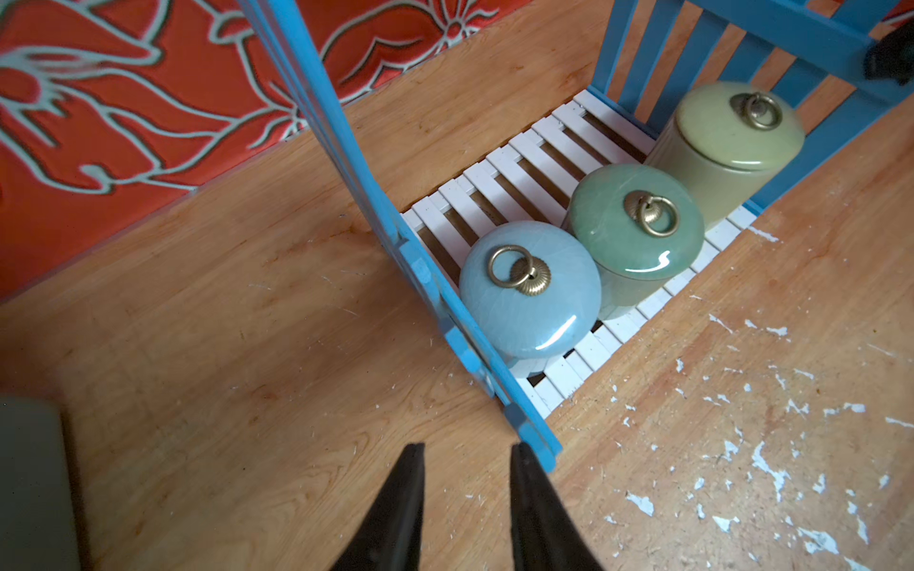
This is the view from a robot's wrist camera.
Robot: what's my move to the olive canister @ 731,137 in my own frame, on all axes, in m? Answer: 0.175 meters right, 0.069 meters up, 0.161 meters forward
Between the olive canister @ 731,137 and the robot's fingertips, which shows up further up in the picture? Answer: the olive canister @ 731,137
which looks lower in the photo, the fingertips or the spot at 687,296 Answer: the fingertips
